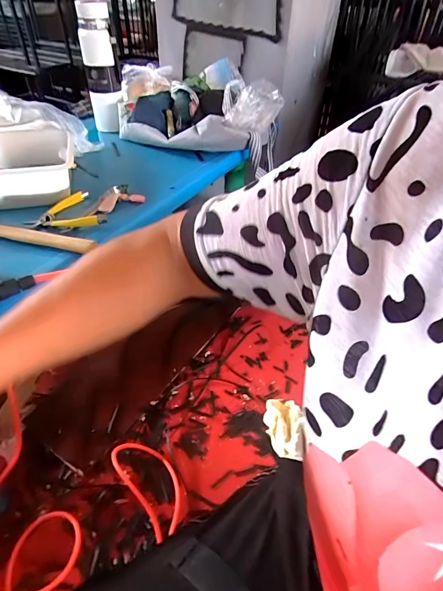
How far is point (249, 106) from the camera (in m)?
0.817
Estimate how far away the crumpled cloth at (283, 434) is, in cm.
40.7
